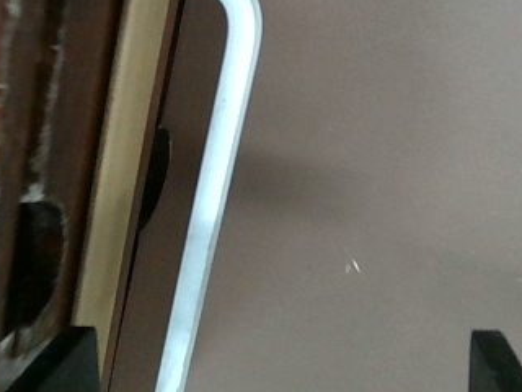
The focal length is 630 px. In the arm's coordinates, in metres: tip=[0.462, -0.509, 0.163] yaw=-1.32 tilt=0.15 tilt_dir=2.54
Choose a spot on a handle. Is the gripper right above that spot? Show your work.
Handle: pixel (212, 183)
Spot straight below the gripper: (342, 180)
Error right in the image: about -0.022 m
Error up in the image: about 0.044 m
Image right, in the arm's axes = (cos(yaw), sin(yaw)) = (cos(-1.32), sin(-1.32)) = (0.248, -0.969)
Image up, in the arm's axes = (-sin(yaw), cos(yaw)) = (0.969, 0.248)
Move = error right * image right + error up * image up = -0.022 * (0.248, -0.969) + 0.044 * (0.969, 0.248) = (0.037, 0.032) m
Goal = tip + move = (0.462, -0.509) + (0.037, 0.032) = (0.499, -0.477) m
Length of the move = sqrt(0.037^2 + 0.032^2) = 0.049 m
Lined up (within 0.02 m)? 0.049 >= 0.02, so no
